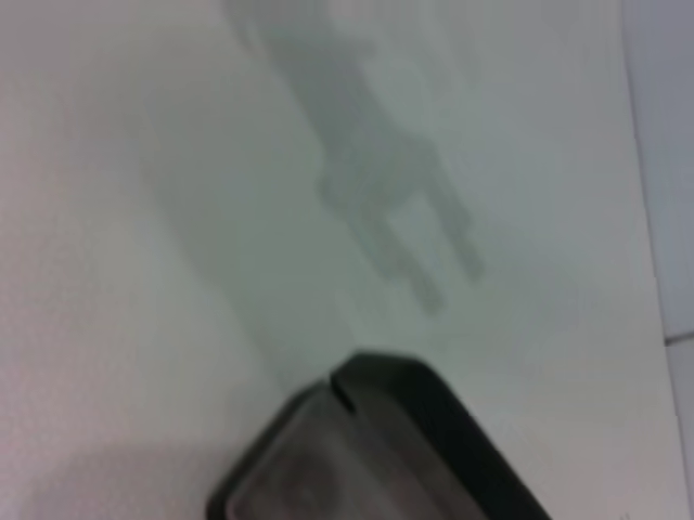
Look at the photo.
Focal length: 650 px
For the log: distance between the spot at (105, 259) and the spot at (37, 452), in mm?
67 mm
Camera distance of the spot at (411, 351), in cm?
30.9 cm
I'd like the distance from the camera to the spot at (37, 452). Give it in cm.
20.0 cm
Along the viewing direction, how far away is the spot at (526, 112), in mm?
448 mm
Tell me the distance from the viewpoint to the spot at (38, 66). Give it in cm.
23.9 cm
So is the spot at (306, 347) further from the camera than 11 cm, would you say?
yes
